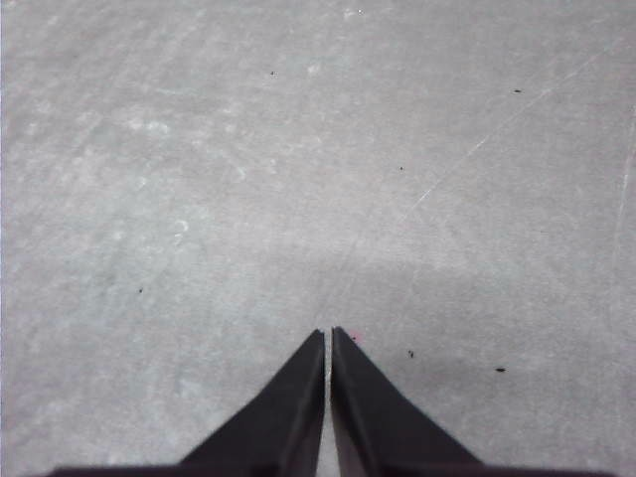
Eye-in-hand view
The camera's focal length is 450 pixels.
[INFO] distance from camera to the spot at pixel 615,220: 316 millimetres
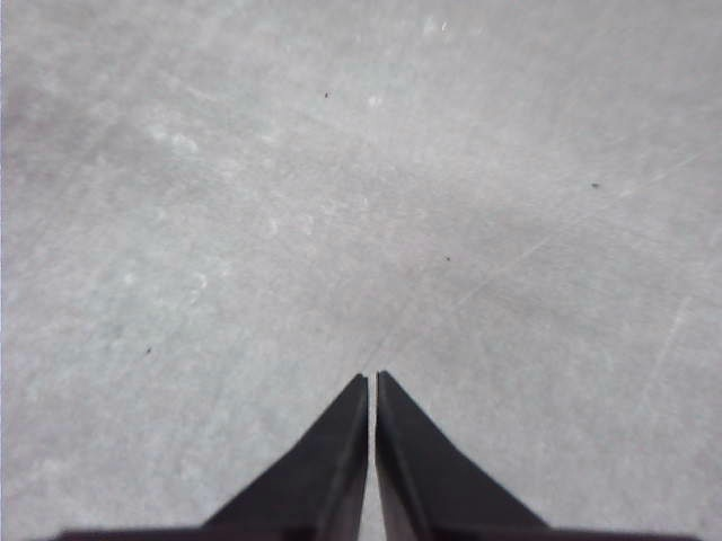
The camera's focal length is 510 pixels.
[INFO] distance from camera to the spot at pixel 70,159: 397 millimetres
